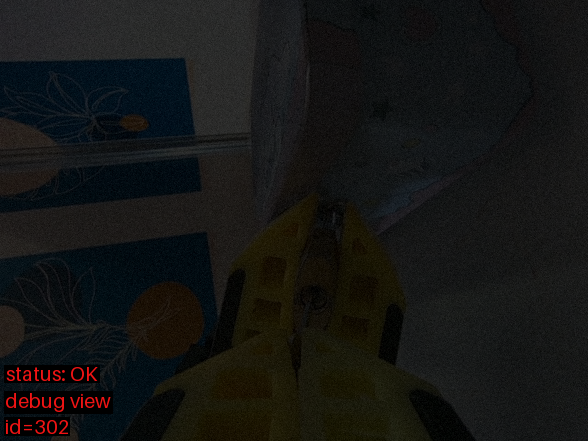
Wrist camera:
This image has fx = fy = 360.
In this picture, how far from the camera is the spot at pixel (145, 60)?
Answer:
67.6cm.
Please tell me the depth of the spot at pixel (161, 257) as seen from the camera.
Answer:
82.9cm.
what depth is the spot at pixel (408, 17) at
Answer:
10.4cm.
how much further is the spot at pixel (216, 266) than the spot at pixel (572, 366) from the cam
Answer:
71.3cm.
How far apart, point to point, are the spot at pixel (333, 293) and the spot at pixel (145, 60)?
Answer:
71.4cm.
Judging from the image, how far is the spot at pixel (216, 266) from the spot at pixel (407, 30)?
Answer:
78.1cm.
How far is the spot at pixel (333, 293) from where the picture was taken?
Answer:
11.0cm.
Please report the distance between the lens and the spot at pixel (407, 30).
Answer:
10.3cm.
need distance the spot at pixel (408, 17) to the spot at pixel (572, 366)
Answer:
12.9cm.
